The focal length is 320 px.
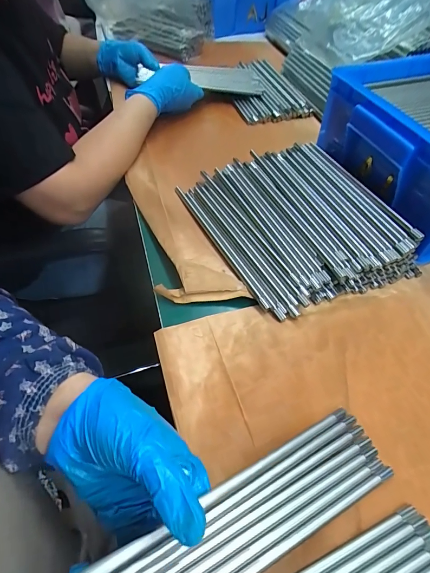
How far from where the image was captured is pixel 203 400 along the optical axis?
0.287 meters

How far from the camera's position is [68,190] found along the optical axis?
43.5cm

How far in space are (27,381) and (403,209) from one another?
41.6cm

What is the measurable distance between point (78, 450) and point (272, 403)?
154 mm

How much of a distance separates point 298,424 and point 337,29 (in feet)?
2.135

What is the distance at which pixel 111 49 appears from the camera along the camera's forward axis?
2.091ft

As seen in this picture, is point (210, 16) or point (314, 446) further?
point (210, 16)

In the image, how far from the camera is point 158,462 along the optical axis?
17.9cm

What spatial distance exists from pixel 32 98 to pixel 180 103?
9.20 inches

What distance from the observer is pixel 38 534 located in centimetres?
22.6

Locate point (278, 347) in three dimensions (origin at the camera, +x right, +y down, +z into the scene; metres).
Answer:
(0.061, 0.059, 0.310)

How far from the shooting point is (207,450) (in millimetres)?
252

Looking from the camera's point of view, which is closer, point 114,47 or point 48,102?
point 48,102

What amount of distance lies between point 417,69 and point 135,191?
1.438 ft

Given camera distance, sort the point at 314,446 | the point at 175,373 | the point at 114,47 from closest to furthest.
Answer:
the point at 314,446 → the point at 175,373 → the point at 114,47

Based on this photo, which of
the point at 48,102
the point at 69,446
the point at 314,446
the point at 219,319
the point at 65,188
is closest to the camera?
the point at 69,446

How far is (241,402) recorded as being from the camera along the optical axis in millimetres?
280

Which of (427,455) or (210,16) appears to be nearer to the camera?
(427,455)

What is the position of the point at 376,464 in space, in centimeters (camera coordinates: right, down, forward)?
(12.7, 14.1, 25.6)

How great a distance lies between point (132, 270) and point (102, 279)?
0.072 meters

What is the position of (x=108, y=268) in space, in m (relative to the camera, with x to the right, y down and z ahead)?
(-0.218, -0.037, 0.662)

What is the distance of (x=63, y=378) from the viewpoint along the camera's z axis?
22.7 cm

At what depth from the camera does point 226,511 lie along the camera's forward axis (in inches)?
8.46
